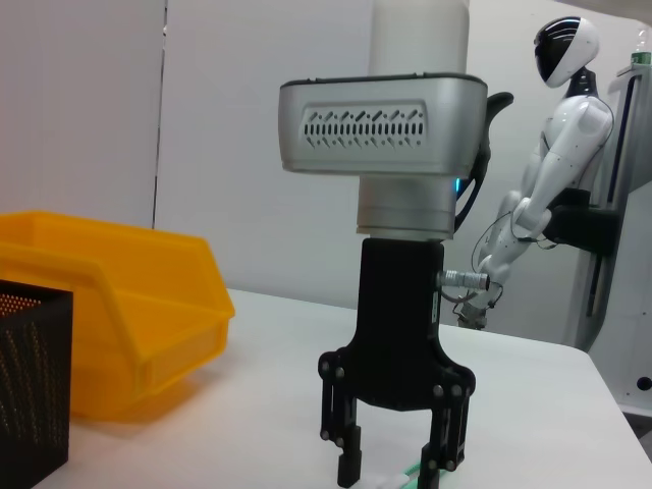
(1) From this vantage point, how far off is the spot at column 561, row 168? Answer in inches. Tell me briefly.
Solution: Estimated at 69 inches.
(2) Estimate how far from the lens the spot at column 401, row 340 is. Answer in inches. Tell me briefly.
Solution: Maybe 13 inches.
(3) If I'm looking through this camera, how far away is the spot at column 500, row 376? Answer in inches. Tell me briefly.
Solution: Maybe 24 inches.
(4) Can you estimate how far the spot at column 395, row 438 is from the spot at column 401, row 340? Answer in inches. Tell me briefly.
Solution: Roughly 7 inches in a straight line.
(5) Does the spot at column 395, row 438 lie farther from the camera than the spot at column 520, row 152? Answer yes or no.
Solution: no
(6) Is the spot at column 551, row 61 in excess of 50 inches from the lens? Answer yes or no.
Solution: yes
(7) I need the actual distance from the spot at column 500, row 376 to the spot at column 561, row 168, not the on-screen one. Answer in inches. Tell me briefly.
Solution: Straight line: 51 inches.
